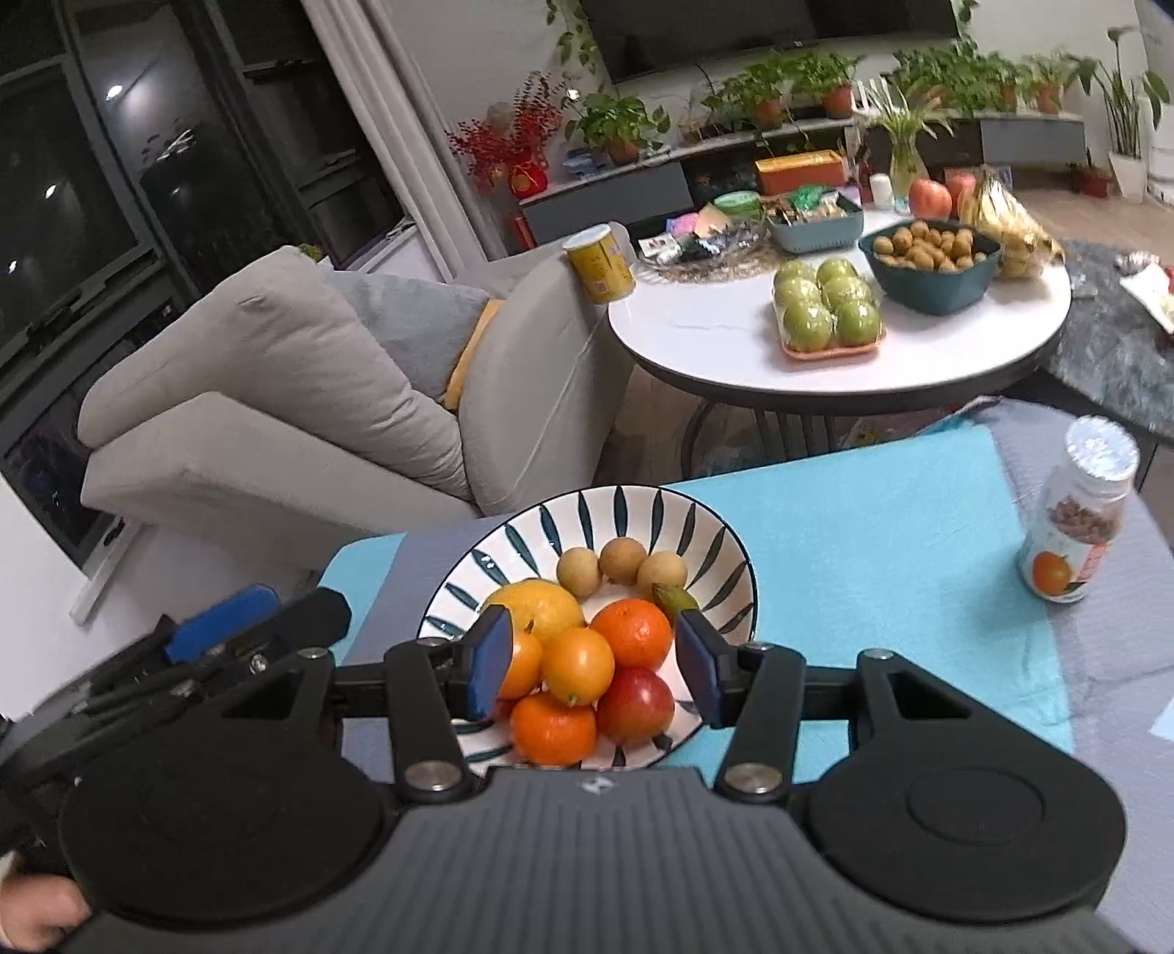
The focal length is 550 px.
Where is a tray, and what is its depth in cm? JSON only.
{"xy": [830, 312], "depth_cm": 54.8}
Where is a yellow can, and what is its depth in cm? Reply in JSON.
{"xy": [600, 263], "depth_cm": 84.0}
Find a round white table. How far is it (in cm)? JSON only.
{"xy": [734, 338], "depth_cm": 66.6}
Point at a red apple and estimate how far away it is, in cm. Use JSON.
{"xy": [635, 705], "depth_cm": 20.9}
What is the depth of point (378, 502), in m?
0.57
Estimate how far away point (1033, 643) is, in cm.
18.5
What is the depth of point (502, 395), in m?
0.69
